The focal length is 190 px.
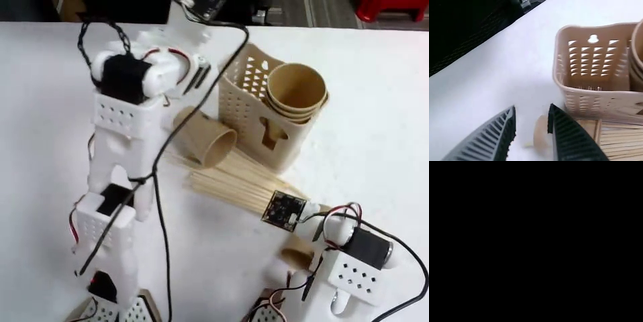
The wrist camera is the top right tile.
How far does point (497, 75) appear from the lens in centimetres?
35.4

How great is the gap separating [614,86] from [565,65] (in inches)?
3.67

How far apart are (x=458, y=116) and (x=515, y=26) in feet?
0.669

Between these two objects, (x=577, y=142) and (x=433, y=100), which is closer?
(x=577, y=142)

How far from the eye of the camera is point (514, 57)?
0.359 metres

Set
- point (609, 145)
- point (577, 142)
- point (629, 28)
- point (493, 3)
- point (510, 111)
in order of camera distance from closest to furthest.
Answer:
point (577, 142) < point (510, 111) < point (629, 28) < point (609, 145) < point (493, 3)

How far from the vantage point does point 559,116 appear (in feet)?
0.416

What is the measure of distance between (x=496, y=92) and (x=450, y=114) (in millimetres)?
97

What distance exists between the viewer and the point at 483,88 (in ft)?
1.153

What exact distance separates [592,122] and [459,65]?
267mm

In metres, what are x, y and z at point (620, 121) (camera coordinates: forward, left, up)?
(0.297, -0.125, -0.060)

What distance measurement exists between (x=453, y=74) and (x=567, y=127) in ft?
1.038

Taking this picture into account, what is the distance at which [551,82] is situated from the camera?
13.24 inches

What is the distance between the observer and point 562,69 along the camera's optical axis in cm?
24.4

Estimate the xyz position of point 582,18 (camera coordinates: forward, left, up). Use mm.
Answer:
(360, -87, 115)

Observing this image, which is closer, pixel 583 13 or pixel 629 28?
pixel 629 28

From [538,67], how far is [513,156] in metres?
0.155

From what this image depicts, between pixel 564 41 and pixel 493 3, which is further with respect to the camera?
pixel 493 3

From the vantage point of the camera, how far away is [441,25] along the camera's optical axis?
1.695 ft

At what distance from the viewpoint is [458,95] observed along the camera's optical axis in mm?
355

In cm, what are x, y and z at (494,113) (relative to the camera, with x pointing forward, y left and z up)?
(33.6, 7.3, -5.8)

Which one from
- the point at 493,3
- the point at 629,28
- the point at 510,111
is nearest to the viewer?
the point at 510,111

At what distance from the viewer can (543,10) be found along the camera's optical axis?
378 mm
